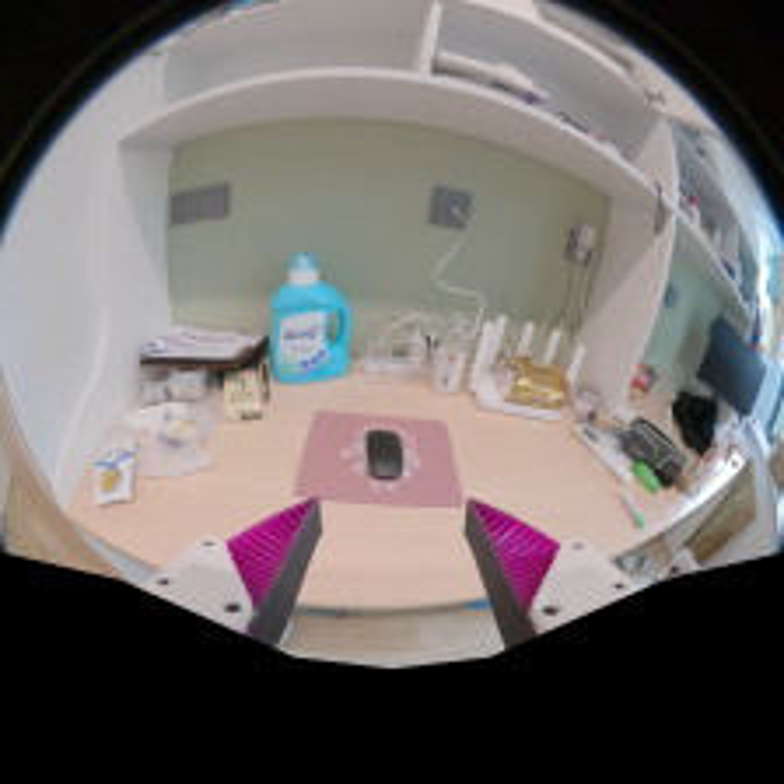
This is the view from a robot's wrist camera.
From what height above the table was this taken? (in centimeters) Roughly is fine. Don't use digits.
thirty-eight centimetres
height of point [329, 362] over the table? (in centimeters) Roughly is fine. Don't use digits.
four centimetres
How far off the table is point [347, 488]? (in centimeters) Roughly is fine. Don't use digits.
zero centimetres
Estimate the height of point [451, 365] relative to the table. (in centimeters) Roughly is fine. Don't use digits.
eight centimetres
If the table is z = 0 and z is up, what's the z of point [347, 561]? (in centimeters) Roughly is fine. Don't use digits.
zero centimetres
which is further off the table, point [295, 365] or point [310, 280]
point [310, 280]
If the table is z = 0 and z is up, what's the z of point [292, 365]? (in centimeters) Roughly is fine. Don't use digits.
five centimetres
